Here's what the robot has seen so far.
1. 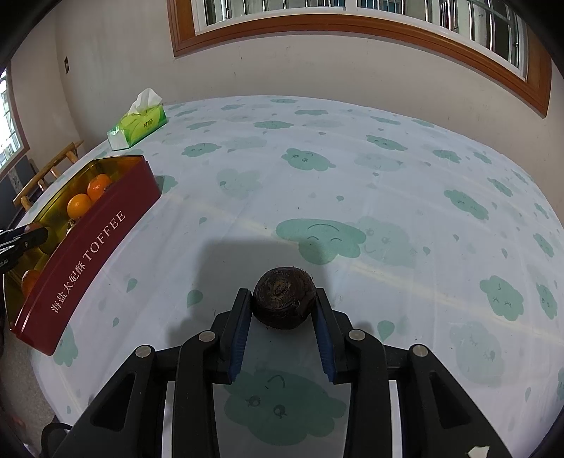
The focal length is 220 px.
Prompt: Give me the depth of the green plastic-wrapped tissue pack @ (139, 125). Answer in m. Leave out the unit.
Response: 0.361

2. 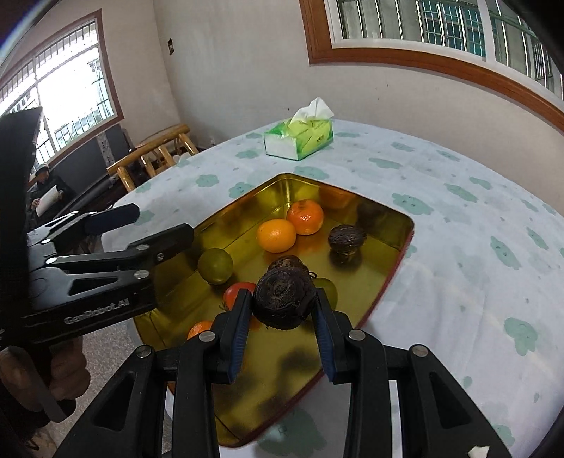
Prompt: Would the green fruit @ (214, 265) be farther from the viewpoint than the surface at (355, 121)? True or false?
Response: false

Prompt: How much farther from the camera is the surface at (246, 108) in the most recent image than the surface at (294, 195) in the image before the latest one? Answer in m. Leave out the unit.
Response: 1.068

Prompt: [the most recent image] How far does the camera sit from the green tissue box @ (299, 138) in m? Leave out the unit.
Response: 0.382

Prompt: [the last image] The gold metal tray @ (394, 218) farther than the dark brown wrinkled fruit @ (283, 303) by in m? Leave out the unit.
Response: 0.089

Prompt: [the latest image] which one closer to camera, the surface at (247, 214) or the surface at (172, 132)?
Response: surface at (247, 214)

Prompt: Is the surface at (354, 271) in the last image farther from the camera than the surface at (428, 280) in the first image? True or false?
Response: true

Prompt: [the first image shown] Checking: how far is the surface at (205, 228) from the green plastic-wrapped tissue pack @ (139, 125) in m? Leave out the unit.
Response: 0.395

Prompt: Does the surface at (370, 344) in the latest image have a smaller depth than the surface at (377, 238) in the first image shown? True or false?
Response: true

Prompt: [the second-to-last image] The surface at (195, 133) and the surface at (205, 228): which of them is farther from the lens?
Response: surface at (195, 133)

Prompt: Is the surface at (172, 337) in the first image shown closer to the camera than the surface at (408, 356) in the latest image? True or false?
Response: false

